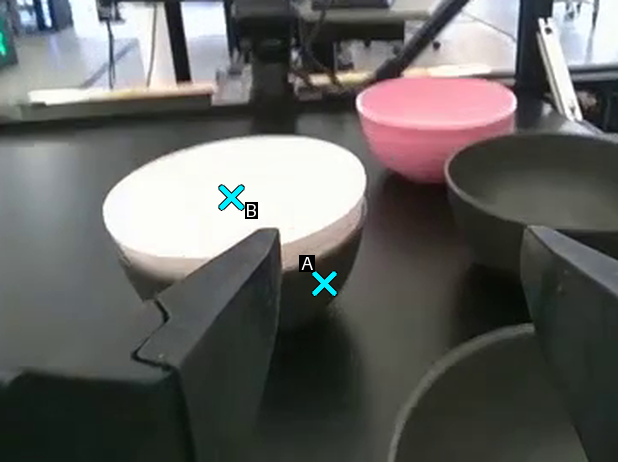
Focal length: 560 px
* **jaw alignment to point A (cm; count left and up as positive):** +2.7, -11.5
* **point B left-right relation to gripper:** left
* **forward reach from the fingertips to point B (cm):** 24.0
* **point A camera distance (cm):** 30.8
